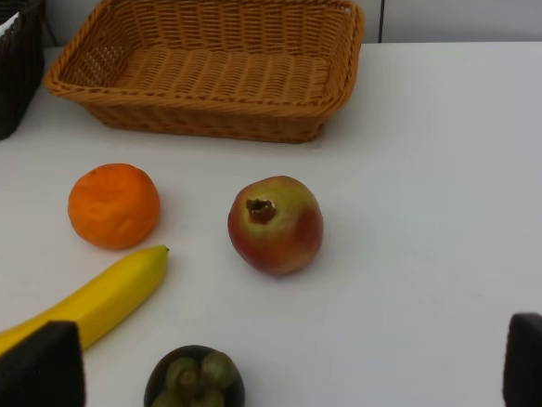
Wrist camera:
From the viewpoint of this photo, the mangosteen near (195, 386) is 33.6cm away.
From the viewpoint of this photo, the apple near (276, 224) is 39.7cm away.
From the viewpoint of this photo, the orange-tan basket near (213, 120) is 53.6cm away.
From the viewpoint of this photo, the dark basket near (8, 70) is 58.1cm away.
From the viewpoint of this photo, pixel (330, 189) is 51.2cm away.
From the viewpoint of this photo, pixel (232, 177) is 53.3cm away.
